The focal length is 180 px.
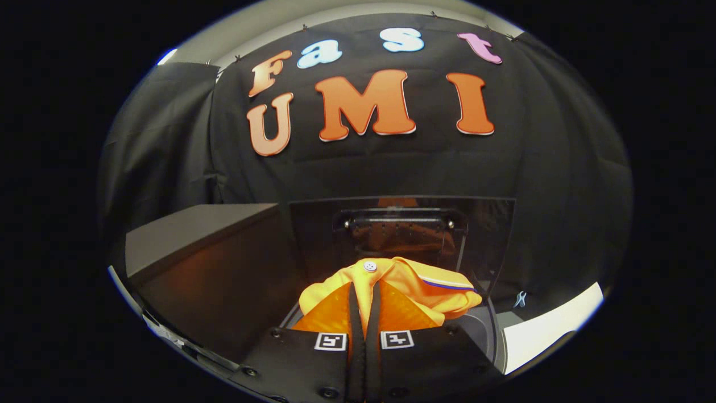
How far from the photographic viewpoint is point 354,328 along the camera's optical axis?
0.075 m

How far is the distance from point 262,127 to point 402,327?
970 mm

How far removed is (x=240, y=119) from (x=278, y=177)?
1.609ft

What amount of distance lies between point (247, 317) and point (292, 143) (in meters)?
0.749

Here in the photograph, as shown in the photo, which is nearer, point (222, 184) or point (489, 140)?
point (489, 140)

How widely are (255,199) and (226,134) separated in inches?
19.36

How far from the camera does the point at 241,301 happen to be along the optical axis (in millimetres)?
211

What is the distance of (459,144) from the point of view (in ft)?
1.903

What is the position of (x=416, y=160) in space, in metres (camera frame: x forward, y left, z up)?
(0.637, -0.213, 0.173)

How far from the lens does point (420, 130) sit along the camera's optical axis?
60.3cm

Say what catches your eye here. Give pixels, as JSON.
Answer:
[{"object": "dark cabinet", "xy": [206, 263]}, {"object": "washing machine lid", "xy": [400, 228]}, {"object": "small glossy plastic button", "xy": [369, 266]}]

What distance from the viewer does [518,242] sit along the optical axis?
59.8cm

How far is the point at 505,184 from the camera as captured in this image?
0.564 m

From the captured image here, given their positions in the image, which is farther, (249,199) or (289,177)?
(249,199)

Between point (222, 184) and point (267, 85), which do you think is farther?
point (222, 184)

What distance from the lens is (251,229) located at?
27.1cm

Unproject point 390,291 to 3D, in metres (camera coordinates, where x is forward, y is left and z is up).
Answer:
(0.119, -0.023, -0.076)

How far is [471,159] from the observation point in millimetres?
582
